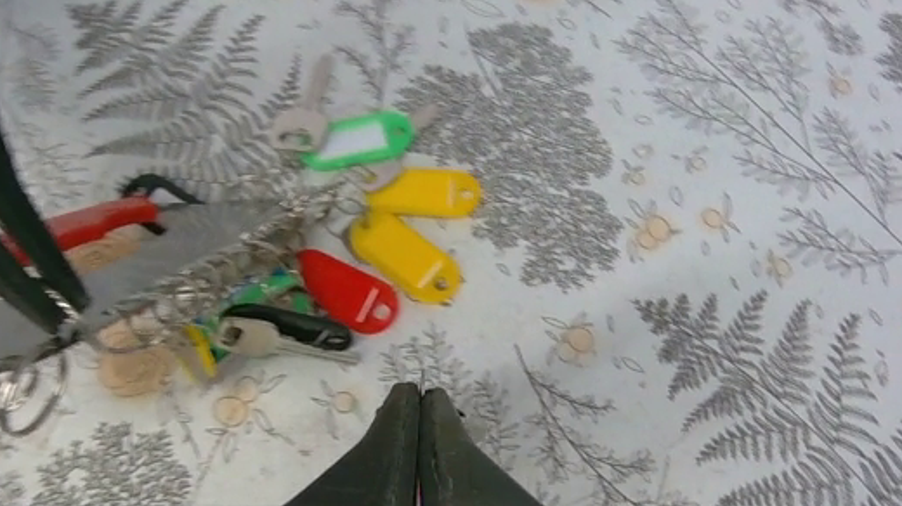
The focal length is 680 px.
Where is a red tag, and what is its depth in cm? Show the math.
Location: (354, 298)
Opposite edges: (300, 272), (393, 318)
Size in the image = √((393 − 300)² + (318 − 272)²) = 104 px
True size ≈ 3.9 cm
Depth = focal length × true size / size in the image = 680 × 3.9 / 104 = 25.5 cm
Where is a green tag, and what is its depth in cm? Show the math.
Location: (377, 137)
Opposite edges: (318, 149), (411, 130)
Size in the image = √((411 − 318)² + (149 − 130)²) = 95 px
True size ≈ 4.0 cm
Depth = focal length × true size / size in the image = 680 × 4.0 / 95 = 28.6 cm
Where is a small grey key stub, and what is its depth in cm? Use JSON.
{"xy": [247, 337], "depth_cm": 23.0}
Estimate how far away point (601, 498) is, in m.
0.243
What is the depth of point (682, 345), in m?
0.261
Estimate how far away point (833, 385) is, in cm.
25.7
